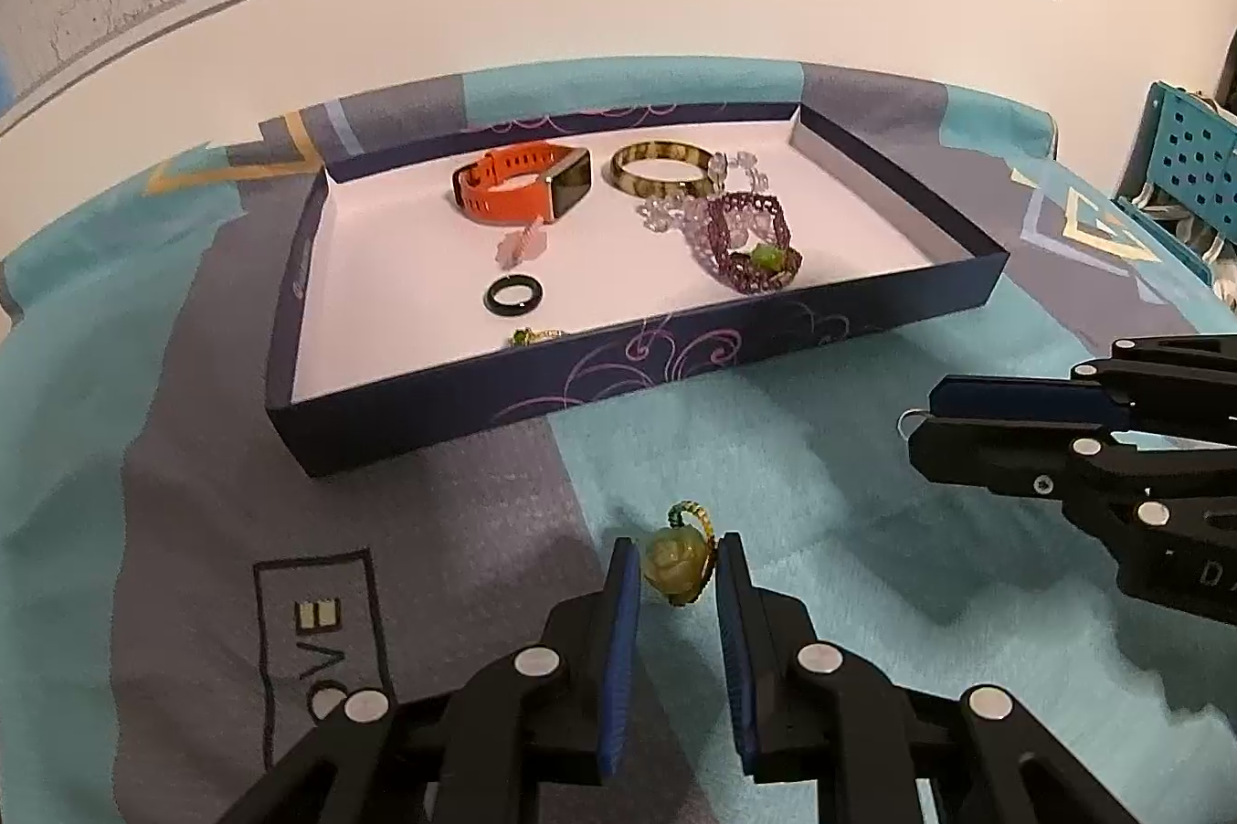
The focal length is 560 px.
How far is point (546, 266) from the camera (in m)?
0.227
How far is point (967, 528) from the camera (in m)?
0.159
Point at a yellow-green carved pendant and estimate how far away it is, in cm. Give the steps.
Pixel: (673, 562)
Endpoints: (654, 590), (710, 521)
Apparent size = √((710 - 654)² + (590 - 521)²) = 89 px
Physical size ≈ 2.1 cm
Distance from the camera = focal length × physical size / apparent size = 560 × 2.1 / 89 = 13.2 cm
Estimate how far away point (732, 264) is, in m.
0.230
